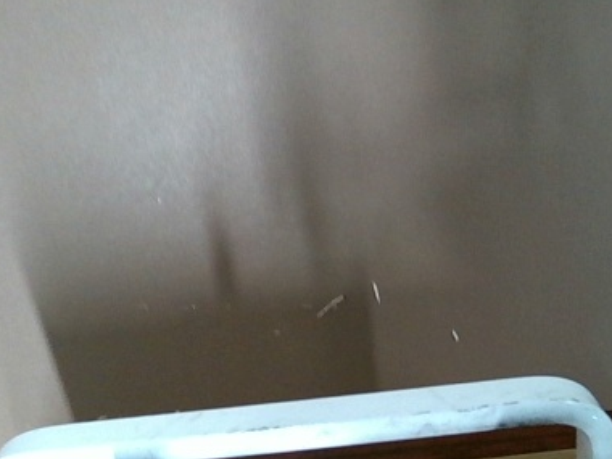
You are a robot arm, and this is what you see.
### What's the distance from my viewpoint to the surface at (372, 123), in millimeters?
Around 283 millimeters.

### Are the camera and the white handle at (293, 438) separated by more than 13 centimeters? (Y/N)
Y

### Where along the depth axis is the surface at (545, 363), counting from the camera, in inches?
Approximately 12.4 inches.

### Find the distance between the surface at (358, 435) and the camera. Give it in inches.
Maybe 6.5 inches.

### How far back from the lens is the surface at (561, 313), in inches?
I'd say 12.0 inches.

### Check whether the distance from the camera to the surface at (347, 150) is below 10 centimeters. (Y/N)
N

